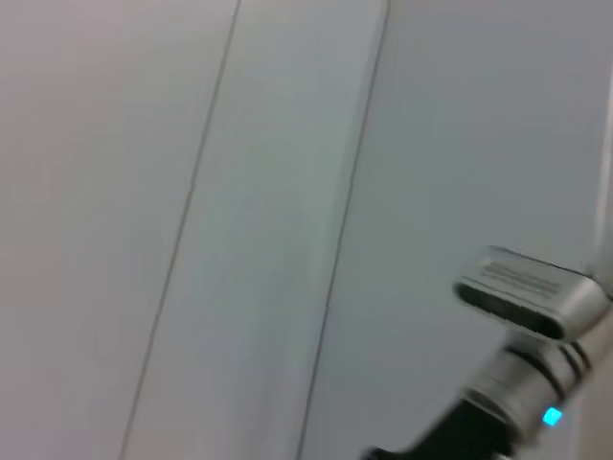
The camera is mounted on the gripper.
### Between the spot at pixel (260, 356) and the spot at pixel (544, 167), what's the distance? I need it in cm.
Roughly 48.6 centimeters.

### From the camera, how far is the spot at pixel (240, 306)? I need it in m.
Roughly 0.759 meters.

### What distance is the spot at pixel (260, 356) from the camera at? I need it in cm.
Roughly 80.8 centimeters.

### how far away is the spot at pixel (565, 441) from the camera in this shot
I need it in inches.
Roughly 29.8 inches.

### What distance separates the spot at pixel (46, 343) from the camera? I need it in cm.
Roughly 51.6 centimeters.

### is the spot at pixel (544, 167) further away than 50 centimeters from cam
Yes.

